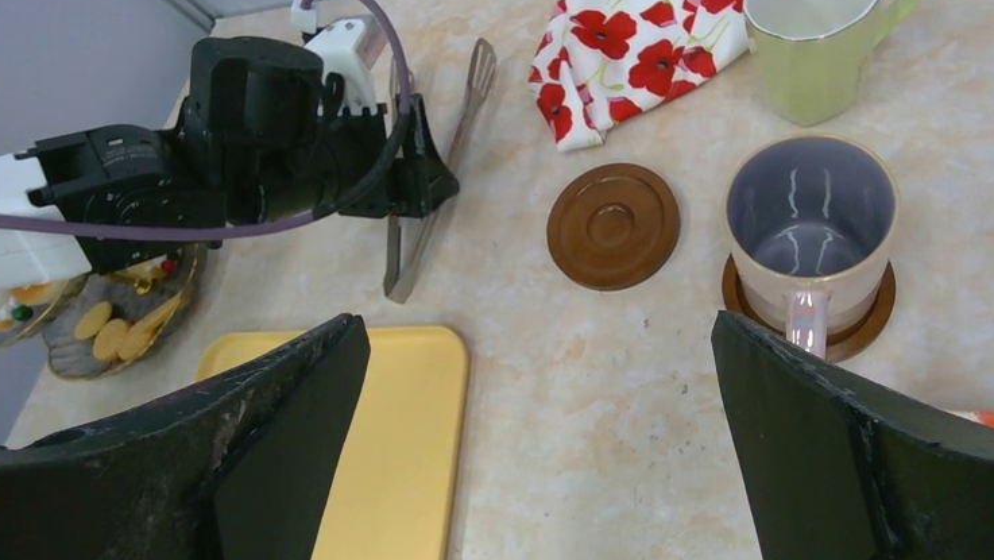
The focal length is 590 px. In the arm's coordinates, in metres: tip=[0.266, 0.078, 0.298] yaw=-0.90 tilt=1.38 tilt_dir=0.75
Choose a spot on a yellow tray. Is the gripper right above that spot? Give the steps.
Yellow tray: pixel (385, 522)
Going straight down, the gripper lands at: (704, 464)
Gap right in the picture ~ -0.247 m
Gap up in the picture ~ -0.031 m
Picture right, in the arm's axes = (cos(yaw), sin(yaw)) = (cos(-0.90), sin(-0.90)) = (0.622, -0.783)
Picture up, in the arm's axes = (-sin(yaw), cos(yaw)) = (0.783, 0.622)
Move = gap right * picture right + gap up * picture up = -0.247 * (0.622, -0.783) + (-0.031) * (0.783, 0.622) = (-0.178, 0.174) m
Target = tip + move = (0.266, 0.078) + (-0.178, 0.174) = (0.088, 0.252) m
Distance to move = sqrt((-0.178)**2 + 0.174**2) = 0.249 m
Lined up (within 0.02 m)? 0.249 >= 0.02, so no
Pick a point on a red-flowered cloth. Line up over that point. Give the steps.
Red-flowered cloth: pixel (644, 35)
Going straight down, the gripper lands at: (704, 464)
Gap right in the picture ~ -0.006 m
Gap up in the picture ~ 0.365 m
Picture right, in the arm's axes = (cos(yaw), sin(yaw)) = (cos(-0.90), sin(-0.90)) = (0.622, -0.783)
Picture up, in the arm's axes = (-sin(yaw), cos(yaw)) = (0.783, 0.622)
Move = gap right * picture right + gap up * picture up = -0.006 * (0.622, -0.783) + 0.365 * (0.783, 0.622) = (0.282, 0.232) m
Target = tip + move = (0.266, 0.078) + (0.282, 0.232) = (0.548, 0.310) m
Distance to move = sqrt(0.282**2 + 0.232**2) = 0.365 m
Lined up already (within 0.02 m)? 0.365 >= 0.02, so no
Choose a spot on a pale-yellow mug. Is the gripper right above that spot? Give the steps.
Pale-yellow mug: pixel (809, 84)
Going straight down, the gripper lands at: (704, 464)
Gap right in the picture ~ 0.109 m
Gap up in the picture ~ 0.229 m
Picture right, in the arm's axes = (cos(yaw), sin(yaw)) = (cos(-0.90), sin(-0.90)) = (0.622, -0.783)
Picture up, in the arm's axes = (-sin(yaw), cos(yaw)) = (0.783, 0.622)
Move = gap right * picture right + gap up * picture up = 0.109 * (0.622, -0.783) + 0.229 * (0.783, 0.622) = (0.247, 0.057) m
Target = tip + move = (0.266, 0.078) + (0.247, 0.057) = (0.513, 0.135) m
Distance to move = sqrt(0.247**2 + 0.057**2) = 0.253 m
Lined up (within 0.02 m)? 0.253 >= 0.02, so no
